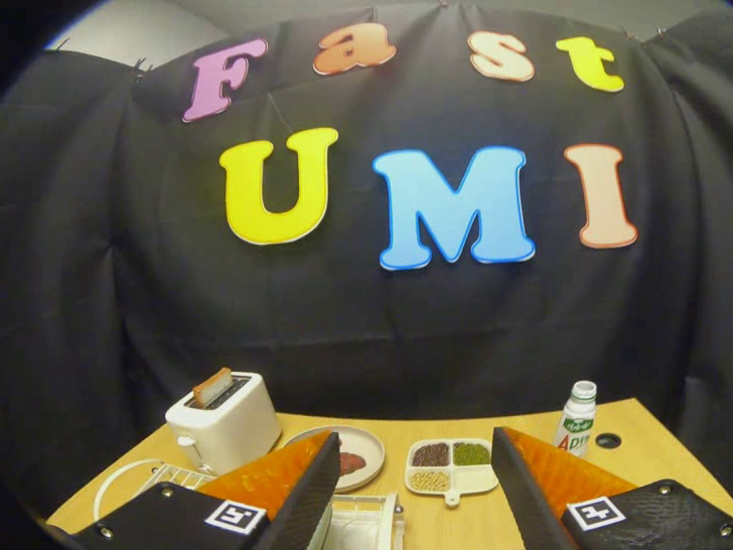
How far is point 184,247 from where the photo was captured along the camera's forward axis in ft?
2.486

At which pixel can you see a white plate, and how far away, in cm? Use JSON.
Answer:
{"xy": [368, 453], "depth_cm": 51.5}

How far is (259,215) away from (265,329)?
0.307 metres

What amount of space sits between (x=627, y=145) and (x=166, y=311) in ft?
4.282

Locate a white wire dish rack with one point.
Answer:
[176, 476]

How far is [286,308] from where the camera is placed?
2.455ft

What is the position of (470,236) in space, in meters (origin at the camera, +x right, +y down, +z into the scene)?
(0.222, -0.099, 0.684)

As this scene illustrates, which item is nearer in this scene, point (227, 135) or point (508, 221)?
point (508, 221)

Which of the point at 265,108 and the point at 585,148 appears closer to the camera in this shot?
the point at 585,148

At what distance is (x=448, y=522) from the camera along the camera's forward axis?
0.327 meters

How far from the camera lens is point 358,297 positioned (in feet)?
2.385

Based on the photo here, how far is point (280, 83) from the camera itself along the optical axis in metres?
0.703

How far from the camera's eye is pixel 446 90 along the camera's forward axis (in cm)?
65.6

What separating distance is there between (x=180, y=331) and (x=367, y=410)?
0.548 m

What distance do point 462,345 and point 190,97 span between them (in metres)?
1.084

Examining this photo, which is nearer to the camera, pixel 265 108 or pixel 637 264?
pixel 637 264

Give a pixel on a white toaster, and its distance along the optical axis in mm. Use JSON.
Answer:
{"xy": [225, 418], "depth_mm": 447}

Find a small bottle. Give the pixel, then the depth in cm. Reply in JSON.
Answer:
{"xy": [576, 418], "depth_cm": 34.9}

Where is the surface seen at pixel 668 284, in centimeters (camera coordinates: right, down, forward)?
(75.2, 0.6, 57.7)

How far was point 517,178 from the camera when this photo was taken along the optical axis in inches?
25.76

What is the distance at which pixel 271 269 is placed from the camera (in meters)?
0.744

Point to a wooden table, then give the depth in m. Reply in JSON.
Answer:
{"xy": [452, 541], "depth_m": 0.285}
